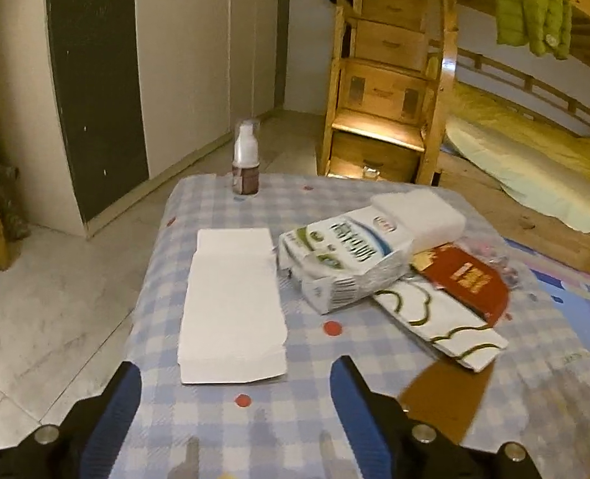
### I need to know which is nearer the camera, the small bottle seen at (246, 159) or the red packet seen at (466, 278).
The red packet is closer.

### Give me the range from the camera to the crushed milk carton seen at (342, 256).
27.6 cm.

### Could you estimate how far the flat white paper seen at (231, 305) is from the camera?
That's 25.8 cm.

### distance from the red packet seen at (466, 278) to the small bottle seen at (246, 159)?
roughly 27.3 cm

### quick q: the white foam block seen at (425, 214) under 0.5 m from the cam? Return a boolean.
True

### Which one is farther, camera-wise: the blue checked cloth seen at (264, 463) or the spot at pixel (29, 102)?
It would be the spot at pixel (29, 102).

